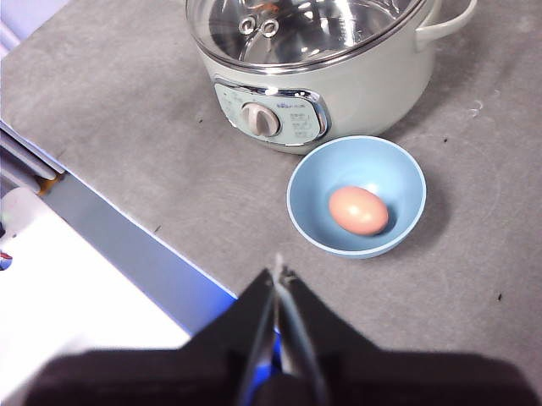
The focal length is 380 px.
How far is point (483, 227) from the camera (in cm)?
34.7
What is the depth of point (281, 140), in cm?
38.0
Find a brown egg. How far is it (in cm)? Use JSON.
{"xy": [358, 211], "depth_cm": 34.6}
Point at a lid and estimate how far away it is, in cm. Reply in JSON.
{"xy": [246, 33], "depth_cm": 43.2}
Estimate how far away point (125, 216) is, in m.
0.457
